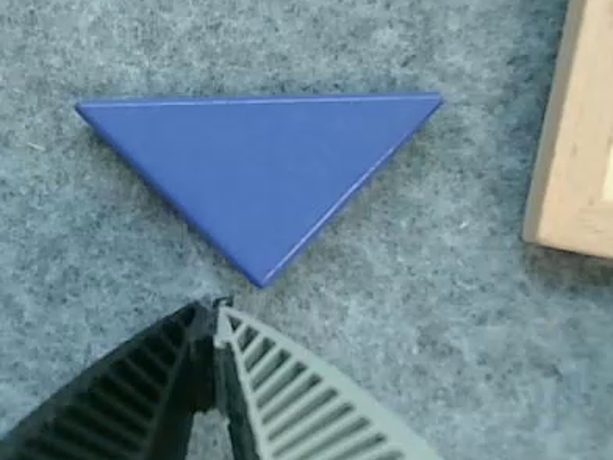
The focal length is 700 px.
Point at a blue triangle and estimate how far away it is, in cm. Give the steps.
Position in the image: (261, 171)
Edges: (258, 97), (261, 286)
Size in the image = √((261 − 258)² + (286 − 97)²) = 189 px
Actual size ≈ 3.2 cm
Depth = focal length × actual size / size in the image = 700 × 3.2 / 189 = 11.9 cm
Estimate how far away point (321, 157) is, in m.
0.118
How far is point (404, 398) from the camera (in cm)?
12.4
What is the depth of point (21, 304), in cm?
12.8
